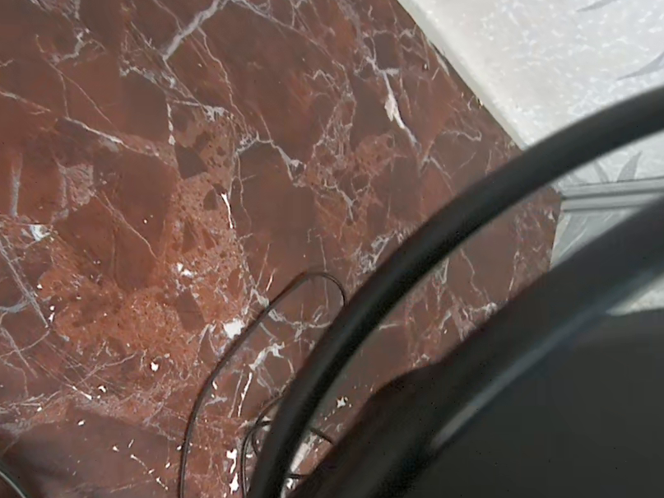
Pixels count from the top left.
the point at (253, 276) depth (from camera)	18.6 inches.
more distant of the point at (215, 302) / the point at (373, 30)	The point at (373, 30).
the point at (438, 2) depth from viewpoint	26.5 inches.
the point at (196, 447) camera depth	16.7 inches.
the point at (36, 88) camera distance	13.4 inches.
